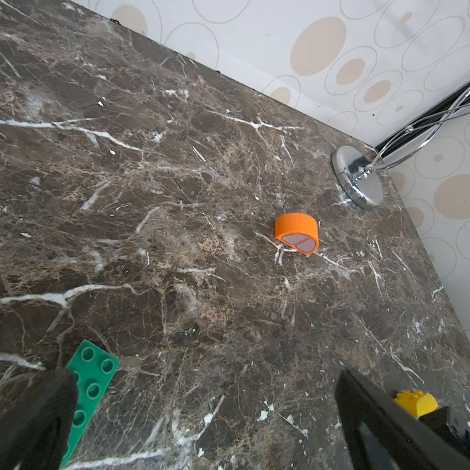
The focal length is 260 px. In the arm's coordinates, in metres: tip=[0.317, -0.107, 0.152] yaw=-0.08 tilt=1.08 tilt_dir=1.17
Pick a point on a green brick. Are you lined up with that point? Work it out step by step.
Green brick: pixel (94, 366)
Where the gripper would land if lowered straight down: (112, 391)
Gap right in the image ≈ -0.019 m
Gap up in the image ≈ 0.015 m
Image right, in the arm's axes = (cos(yaw), sin(yaw)) = (cos(-0.08), sin(-0.08)) = (0.997, -0.080)
Image up, in the arm's axes = (-sin(yaw), cos(yaw)) = (0.080, 0.997)
Move = gap right × image right + gap up × image up = -0.019 × (0.997, -0.080) + 0.015 × (0.080, 0.997) = (-0.018, 0.016) m
Goal = tip + move = (0.317, -0.107) + (-0.018, 0.016) = (0.299, -0.091) m
Length of the move = √((-0.018)² + 0.016²) = 0.024 m
Lined up (within 0.02 m)? 0.024 ≥ 0.02, so no
